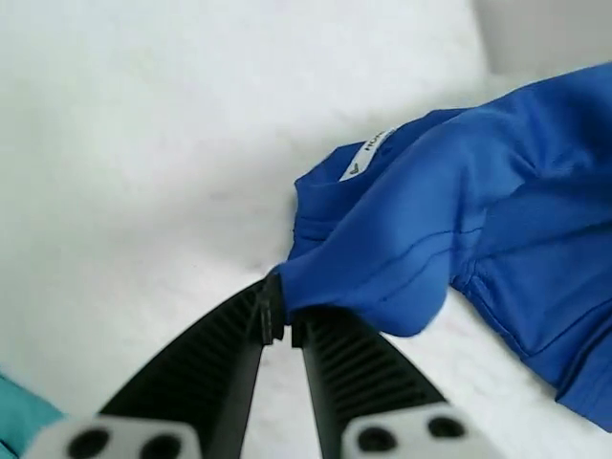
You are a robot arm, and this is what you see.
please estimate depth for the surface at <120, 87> Approximately 21.2 cm.
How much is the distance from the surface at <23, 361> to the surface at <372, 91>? Approximately 24.6 cm.
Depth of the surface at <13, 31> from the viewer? Approximately 21.3 cm.
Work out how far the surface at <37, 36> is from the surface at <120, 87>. Approximately 4.8 cm.
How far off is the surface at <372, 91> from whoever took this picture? Approximately 19.9 cm.
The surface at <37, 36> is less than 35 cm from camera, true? Yes.
